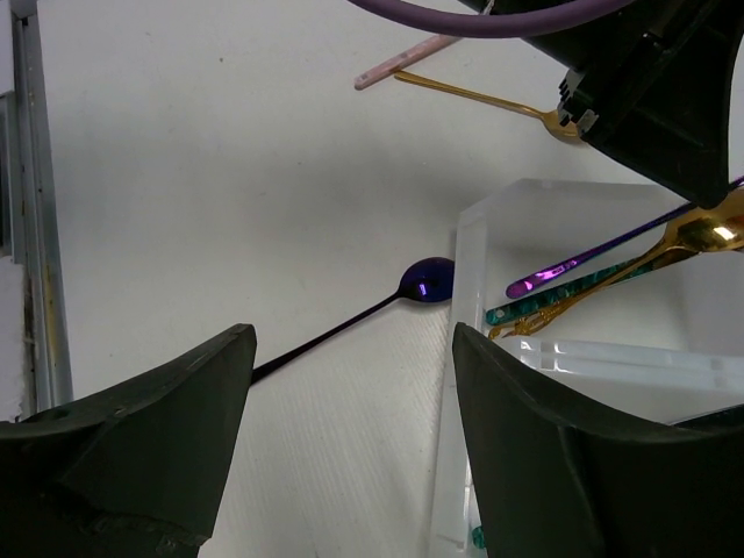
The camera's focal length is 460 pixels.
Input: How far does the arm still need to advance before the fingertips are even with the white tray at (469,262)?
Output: 14.0 centimetres
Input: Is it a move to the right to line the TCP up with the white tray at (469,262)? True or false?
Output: true
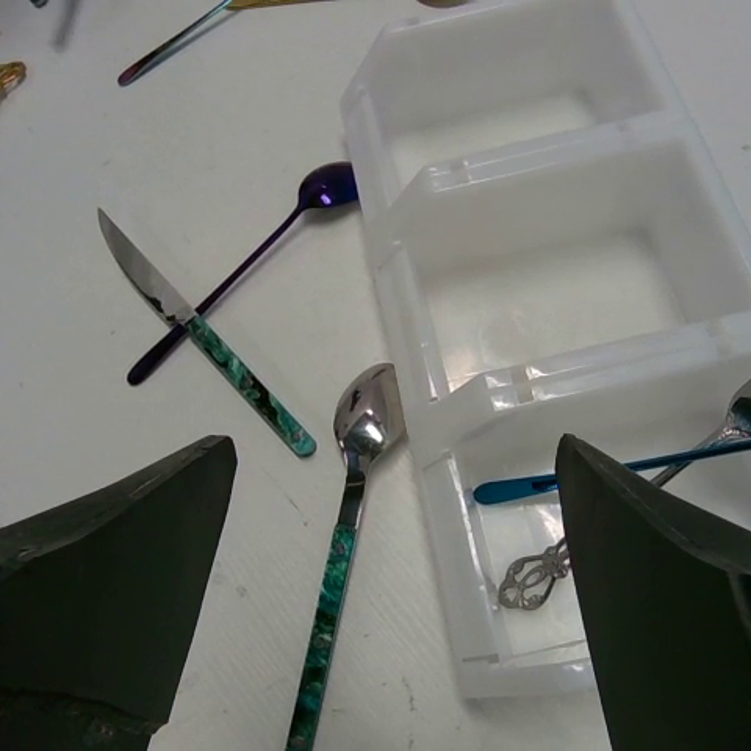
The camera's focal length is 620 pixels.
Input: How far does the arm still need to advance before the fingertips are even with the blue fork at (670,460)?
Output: 6.7 centimetres
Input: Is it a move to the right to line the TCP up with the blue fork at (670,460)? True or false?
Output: true
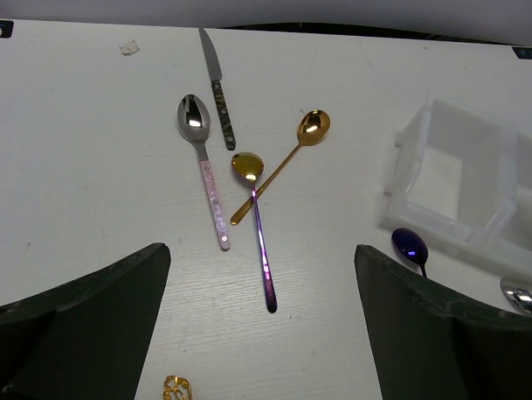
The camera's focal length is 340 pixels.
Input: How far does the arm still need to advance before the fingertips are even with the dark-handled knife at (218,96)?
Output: 34.8 centimetres
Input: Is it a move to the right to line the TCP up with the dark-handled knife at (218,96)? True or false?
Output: false
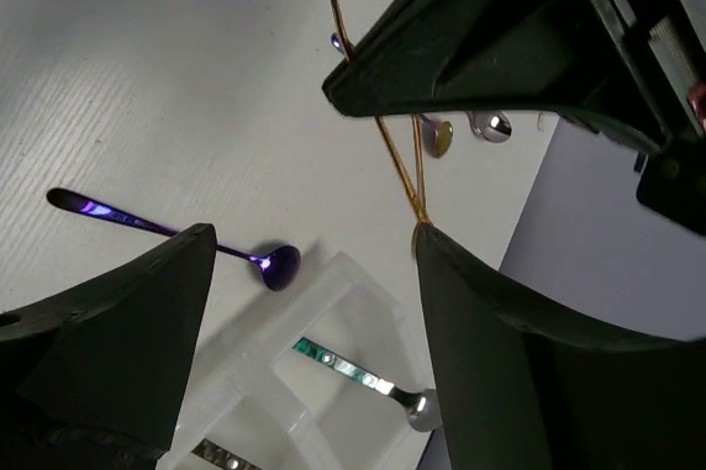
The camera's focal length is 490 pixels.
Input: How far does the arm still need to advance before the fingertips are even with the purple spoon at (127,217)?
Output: 9.3 centimetres
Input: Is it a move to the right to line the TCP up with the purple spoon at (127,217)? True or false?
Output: false
